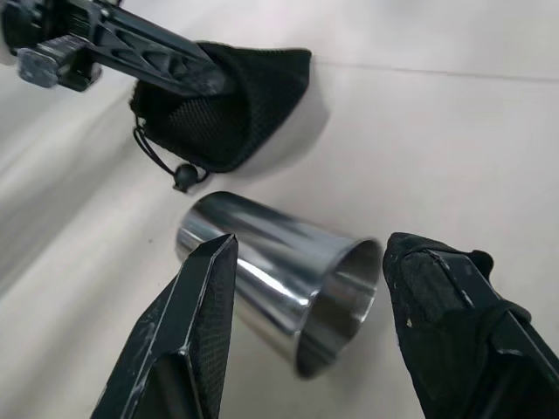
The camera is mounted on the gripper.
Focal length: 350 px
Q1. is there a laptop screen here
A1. no

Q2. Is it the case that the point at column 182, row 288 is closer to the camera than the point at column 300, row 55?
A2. yes

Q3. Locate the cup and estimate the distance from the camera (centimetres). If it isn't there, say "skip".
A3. column 279, row 266, 12 cm

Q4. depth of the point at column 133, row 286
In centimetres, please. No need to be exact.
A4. That's 20 cm.

